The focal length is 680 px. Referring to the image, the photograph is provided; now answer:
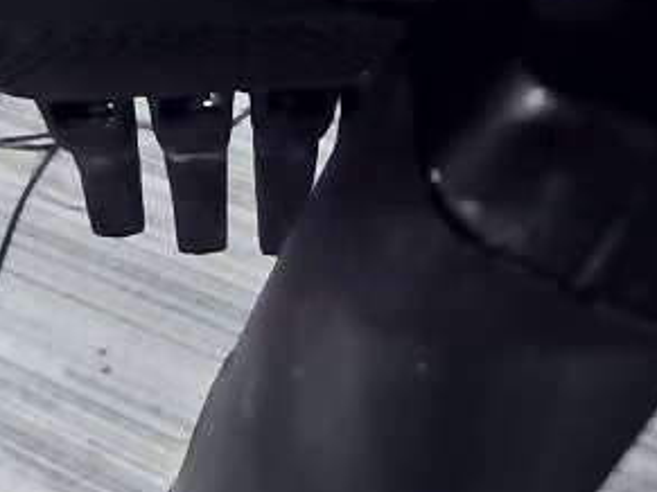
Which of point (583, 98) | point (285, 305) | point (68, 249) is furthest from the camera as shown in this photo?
point (68, 249)

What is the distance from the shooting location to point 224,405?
0.283ft

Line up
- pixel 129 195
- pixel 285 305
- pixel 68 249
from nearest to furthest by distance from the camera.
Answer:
pixel 285 305 < pixel 129 195 < pixel 68 249

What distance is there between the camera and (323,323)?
65 millimetres

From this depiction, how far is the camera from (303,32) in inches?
2.60

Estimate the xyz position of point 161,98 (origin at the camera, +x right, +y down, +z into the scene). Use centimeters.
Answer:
(-2.4, -2.1, 9.7)

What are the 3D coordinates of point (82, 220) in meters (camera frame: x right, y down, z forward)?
(-0.265, -0.027, 0.708)

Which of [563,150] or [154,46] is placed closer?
[563,150]

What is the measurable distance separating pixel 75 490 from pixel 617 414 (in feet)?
2.093

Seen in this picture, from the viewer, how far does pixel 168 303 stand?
668mm

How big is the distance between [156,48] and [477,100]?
0.038 meters

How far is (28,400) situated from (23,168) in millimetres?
264

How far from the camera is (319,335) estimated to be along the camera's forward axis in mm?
66

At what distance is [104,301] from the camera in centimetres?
67.2

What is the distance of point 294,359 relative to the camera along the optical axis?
2.73 inches

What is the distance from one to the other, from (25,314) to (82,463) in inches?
6.56

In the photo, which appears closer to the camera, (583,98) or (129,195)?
(583,98)

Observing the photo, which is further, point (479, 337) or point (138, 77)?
point (138, 77)

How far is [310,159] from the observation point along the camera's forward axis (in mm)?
112

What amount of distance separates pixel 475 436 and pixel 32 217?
0.731 m

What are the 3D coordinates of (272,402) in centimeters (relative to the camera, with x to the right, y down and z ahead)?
(-0.6, 1.7, 7.4)

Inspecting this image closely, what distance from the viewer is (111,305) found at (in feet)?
2.198

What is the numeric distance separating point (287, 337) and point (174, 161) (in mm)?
83
